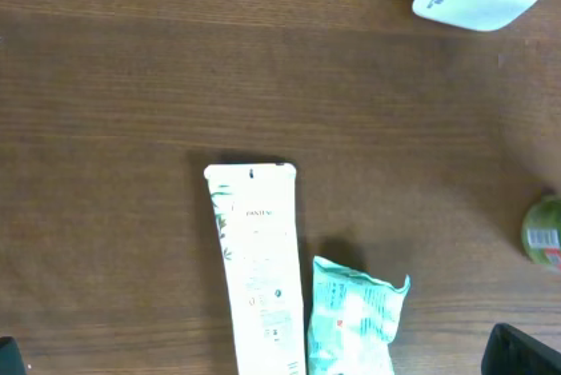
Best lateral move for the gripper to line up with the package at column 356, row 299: right.
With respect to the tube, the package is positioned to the right in the frame.
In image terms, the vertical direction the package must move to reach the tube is up.
